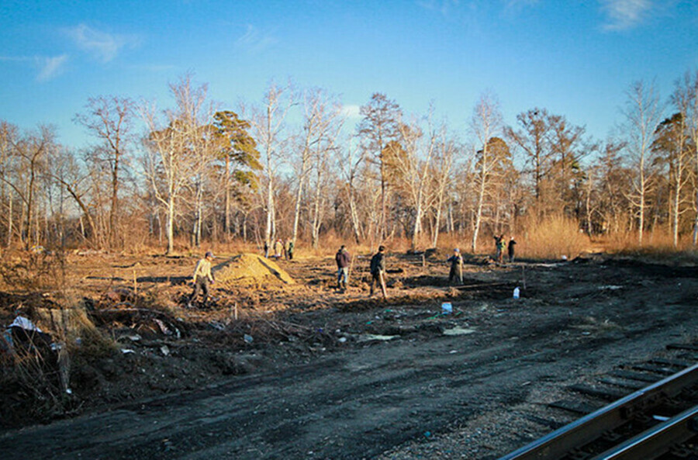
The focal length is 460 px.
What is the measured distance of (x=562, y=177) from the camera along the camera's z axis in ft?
160

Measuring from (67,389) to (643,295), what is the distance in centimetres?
1709

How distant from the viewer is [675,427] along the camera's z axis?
4.32 m

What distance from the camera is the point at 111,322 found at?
9.33 m

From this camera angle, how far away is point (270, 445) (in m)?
4.79

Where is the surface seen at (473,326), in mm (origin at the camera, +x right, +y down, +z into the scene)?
(3060, 2383, 11414)

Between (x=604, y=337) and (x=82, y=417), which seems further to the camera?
(x=604, y=337)

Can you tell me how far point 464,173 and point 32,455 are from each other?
52700 mm

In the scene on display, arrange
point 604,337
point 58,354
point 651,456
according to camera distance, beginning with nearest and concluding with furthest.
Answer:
point 651,456 → point 58,354 → point 604,337

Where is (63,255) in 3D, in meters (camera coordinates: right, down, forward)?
(-4.81, 0.43, 7.83)

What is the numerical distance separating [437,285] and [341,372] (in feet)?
41.6

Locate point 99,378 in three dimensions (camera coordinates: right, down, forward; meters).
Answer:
(-3.51, 2.08, 6.53)

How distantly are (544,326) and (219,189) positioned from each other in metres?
43.0

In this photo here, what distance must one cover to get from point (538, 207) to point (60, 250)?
144ft

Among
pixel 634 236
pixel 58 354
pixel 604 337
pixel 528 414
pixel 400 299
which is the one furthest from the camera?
pixel 634 236

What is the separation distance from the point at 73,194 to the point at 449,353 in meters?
38.7

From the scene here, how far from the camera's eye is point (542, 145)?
4881 centimetres

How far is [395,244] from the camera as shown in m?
47.0

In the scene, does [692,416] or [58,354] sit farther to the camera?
[58,354]

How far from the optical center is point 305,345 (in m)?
9.45

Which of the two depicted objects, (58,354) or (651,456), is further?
(58,354)

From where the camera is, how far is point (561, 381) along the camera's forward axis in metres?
6.70

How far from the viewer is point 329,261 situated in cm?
3416
